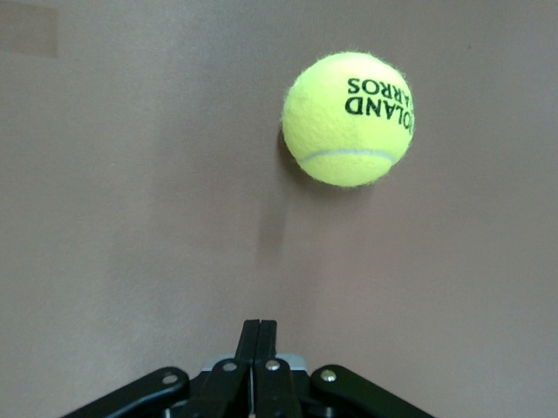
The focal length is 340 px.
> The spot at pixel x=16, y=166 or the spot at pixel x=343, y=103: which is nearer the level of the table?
The one that's lower is the spot at pixel x=16, y=166.
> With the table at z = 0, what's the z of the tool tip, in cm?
To bring its tips level with the table, the hand must descend 5.0 cm.
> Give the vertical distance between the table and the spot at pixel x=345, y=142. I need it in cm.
The spot at pixel x=345, y=142 is 5.5 cm above the table.
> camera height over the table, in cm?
The lens's height over the table is 20.3 cm.
